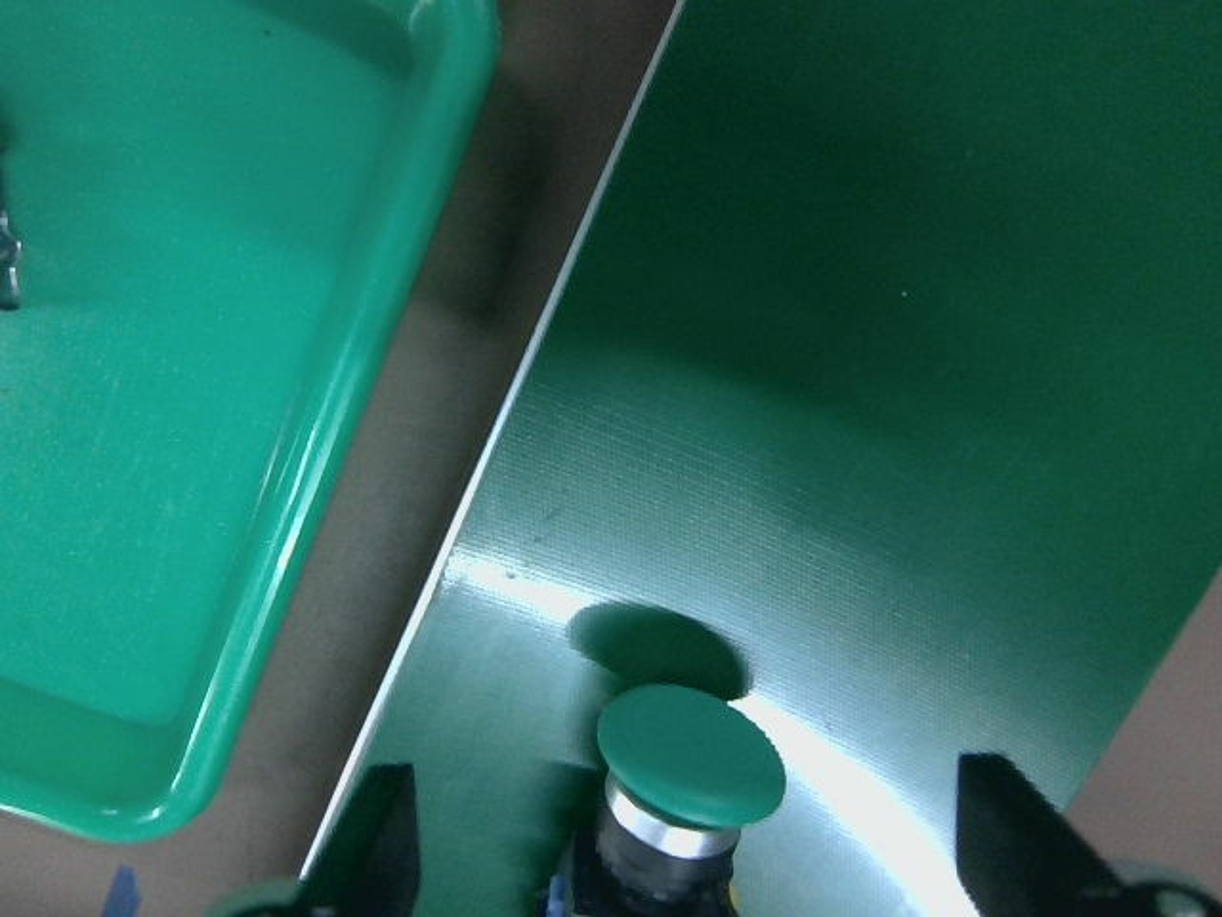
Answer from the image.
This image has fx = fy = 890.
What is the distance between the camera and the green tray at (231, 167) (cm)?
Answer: 22.2 cm.
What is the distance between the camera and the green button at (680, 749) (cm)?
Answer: 17.2 cm.
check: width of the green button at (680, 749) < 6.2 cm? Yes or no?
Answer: Yes.
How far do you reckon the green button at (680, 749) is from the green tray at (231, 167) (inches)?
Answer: 6.9 in.
